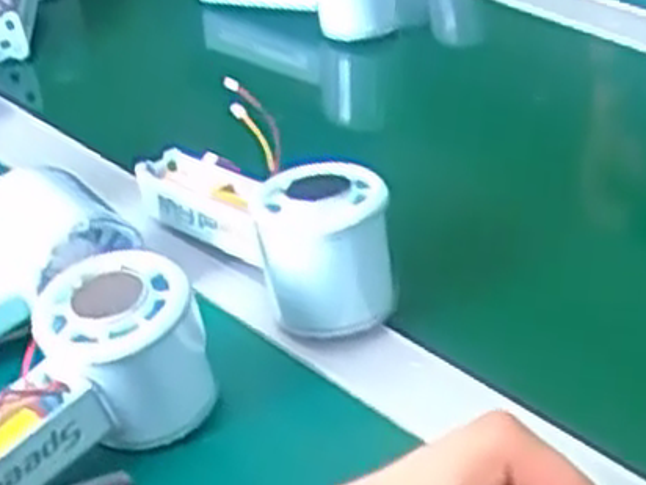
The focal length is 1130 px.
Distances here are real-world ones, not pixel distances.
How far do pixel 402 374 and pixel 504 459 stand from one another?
0.179 m

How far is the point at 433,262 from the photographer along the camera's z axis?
62.77 inches

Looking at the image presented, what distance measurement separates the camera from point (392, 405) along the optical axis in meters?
0.464

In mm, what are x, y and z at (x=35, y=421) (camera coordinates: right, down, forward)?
(-105, 67, 433)

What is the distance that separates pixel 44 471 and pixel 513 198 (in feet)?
3.489

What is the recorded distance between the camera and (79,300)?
1.475 ft

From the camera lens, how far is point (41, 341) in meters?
0.436

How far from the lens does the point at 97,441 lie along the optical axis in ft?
1.444

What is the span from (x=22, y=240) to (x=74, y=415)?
0.115 metres

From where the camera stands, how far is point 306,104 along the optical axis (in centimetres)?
84.3

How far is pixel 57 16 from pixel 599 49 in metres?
0.405

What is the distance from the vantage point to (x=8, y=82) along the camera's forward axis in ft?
2.606

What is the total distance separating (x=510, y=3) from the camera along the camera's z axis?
0.808 meters

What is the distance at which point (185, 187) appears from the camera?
553 mm

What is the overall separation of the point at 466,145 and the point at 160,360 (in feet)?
3.281

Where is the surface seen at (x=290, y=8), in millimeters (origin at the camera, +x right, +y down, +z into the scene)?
(-19, -158, 796)

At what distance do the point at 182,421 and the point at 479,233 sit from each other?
110.8cm

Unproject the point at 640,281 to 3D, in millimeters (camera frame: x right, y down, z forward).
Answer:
(405, 49, 1396)
